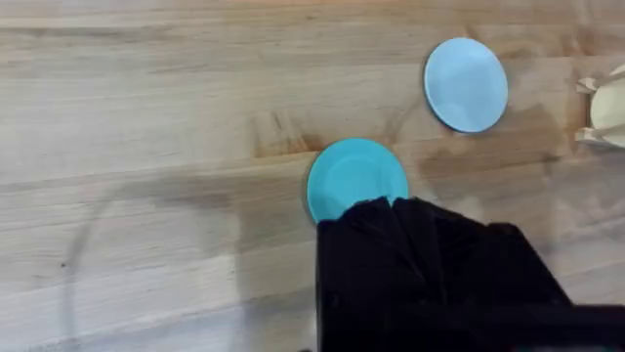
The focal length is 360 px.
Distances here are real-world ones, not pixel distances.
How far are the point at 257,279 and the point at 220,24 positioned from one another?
0.258 metres

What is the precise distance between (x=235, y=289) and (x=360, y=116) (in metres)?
0.223

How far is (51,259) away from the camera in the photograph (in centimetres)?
30.7

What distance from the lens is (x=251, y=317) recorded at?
346 millimetres

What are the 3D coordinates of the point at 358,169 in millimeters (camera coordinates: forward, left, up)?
(382, -53, 11)

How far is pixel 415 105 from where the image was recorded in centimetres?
41.2

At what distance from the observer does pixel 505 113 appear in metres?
0.444

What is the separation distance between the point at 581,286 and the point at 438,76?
0.324 meters

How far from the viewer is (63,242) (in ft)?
1.017

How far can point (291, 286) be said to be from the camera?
14.09 inches

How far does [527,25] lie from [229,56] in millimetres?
389

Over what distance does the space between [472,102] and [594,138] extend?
0.592 feet

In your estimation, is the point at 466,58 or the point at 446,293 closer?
the point at 446,293

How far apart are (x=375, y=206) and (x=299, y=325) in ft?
0.741

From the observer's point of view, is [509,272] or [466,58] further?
[466,58]

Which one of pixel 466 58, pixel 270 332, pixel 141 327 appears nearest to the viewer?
pixel 141 327

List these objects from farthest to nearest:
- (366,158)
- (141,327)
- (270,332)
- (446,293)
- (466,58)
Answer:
(466,58)
(366,158)
(270,332)
(141,327)
(446,293)

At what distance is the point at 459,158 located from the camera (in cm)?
42.2

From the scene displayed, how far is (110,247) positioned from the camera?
1.047 ft

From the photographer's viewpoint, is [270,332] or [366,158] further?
[366,158]

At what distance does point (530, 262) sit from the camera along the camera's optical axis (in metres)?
0.143

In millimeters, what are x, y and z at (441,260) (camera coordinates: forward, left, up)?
(148, -55, -34)

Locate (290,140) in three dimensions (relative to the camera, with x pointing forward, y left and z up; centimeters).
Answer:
(37.0, 2.0, 4.1)
